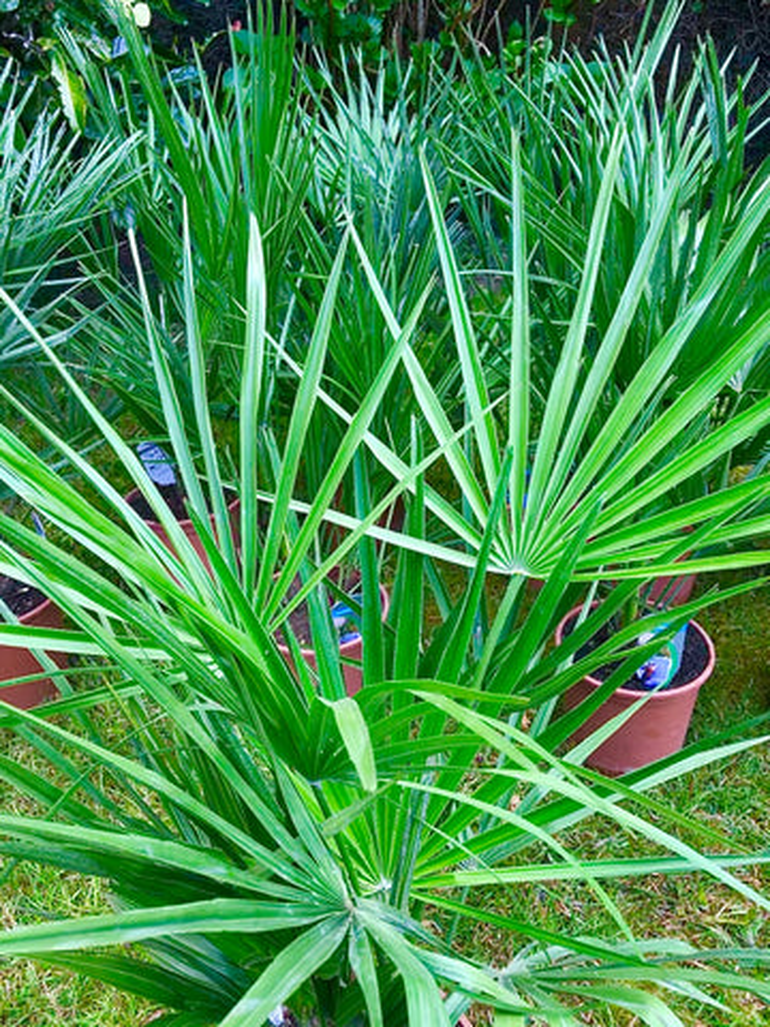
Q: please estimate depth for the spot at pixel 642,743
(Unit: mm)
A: 2079 millimeters
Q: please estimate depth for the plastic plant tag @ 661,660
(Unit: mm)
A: 2025 millimeters
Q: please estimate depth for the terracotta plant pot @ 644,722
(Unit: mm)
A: 2049 millimeters
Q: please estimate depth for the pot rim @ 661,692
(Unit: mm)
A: 2017 millimeters
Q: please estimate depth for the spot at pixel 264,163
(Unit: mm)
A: 1922 millimeters
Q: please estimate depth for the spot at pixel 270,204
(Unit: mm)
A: 1938 millimeters
